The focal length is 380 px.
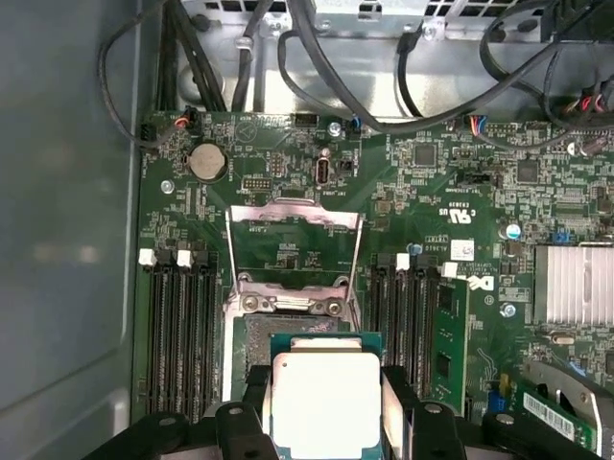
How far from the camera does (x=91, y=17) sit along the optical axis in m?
0.171

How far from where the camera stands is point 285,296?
0.687 feet

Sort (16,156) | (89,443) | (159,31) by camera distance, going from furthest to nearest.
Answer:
(159,31) → (89,443) → (16,156)

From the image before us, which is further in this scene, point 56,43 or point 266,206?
point 266,206

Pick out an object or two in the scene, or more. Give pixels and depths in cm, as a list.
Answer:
- green board (422, 192): 21.5 cm
- cover (293, 210): 21.4 cm
- chip (325, 397): 15.0 cm

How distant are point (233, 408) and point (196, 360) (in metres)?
0.113

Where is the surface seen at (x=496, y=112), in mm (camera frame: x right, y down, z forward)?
(114, -73, 225)

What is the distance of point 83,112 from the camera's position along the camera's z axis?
0.168m

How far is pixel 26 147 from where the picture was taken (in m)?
0.134

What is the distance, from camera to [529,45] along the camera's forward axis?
0.231m

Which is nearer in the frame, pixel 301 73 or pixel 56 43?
pixel 56 43

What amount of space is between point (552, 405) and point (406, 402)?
9.2cm

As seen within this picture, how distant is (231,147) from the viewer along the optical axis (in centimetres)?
21.8

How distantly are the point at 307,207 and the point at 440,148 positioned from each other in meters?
0.083

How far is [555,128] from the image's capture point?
0.703 feet

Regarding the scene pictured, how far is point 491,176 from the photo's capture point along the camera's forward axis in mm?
212

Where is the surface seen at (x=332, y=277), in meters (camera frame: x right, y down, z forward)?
(0.016, 0.024, 0.215)

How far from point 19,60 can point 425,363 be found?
0.738ft
